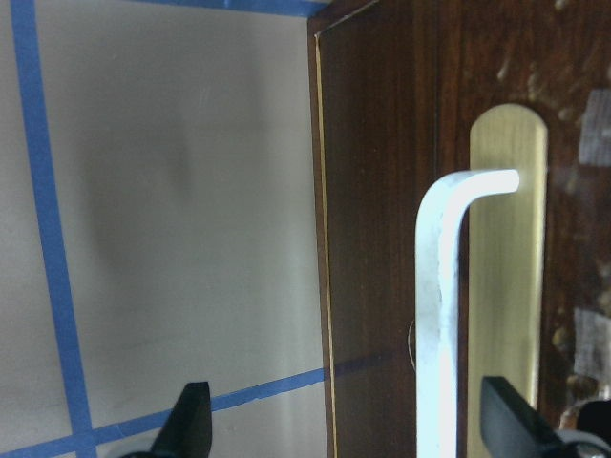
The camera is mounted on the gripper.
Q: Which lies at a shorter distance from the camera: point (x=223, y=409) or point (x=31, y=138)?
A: point (x=31, y=138)
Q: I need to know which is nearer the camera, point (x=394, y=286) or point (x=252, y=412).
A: point (x=394, y=286)
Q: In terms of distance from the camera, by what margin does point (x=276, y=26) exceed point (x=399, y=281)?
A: 47mm
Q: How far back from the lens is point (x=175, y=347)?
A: 260mm
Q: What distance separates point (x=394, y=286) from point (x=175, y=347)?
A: 135mm
